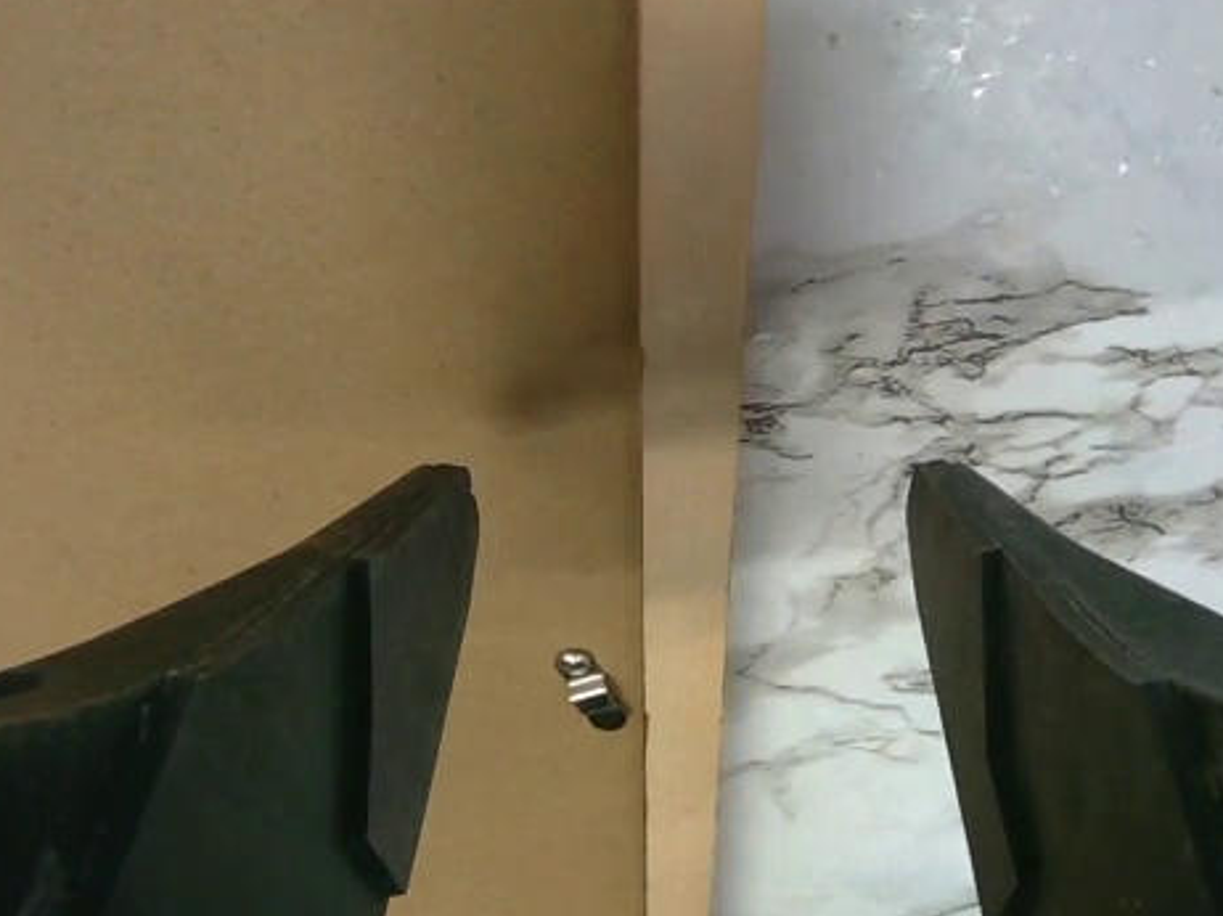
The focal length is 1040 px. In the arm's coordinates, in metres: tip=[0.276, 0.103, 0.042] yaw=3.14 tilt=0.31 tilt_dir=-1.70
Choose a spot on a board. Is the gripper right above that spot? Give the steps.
Board: at (255, 59)
Where the gripper would land: (691, 443)
Gap right in the picture ~ -0.056 m
Gap up in the picture ~ 0.057 m
Picture right, in the arm's axes = (cos(yaw), sin(yaw)) = (cos(3.14), sin(3.14)) = (-1.000, 0.002)
Picture up, in the arm's axes = (-sin(yaw), cos(yaw)) = (-0.002, -1.000)
Move = gap right * picture right + gap up * picture up = -0.056 * (-1.000, 0.002) + 0.057 * (-0.002, -1.000) = (0.056, -0.057) m
New position = tip + move = (0.276, 0.103) + (0.056, -0.057) = (0.332, 0.046) m
Length of the move = sqrt(0.056**2 + (-0.057)**2) = 0.080 m
Lined up (within 0.02 m)? 0.080 >= 0.02, so no
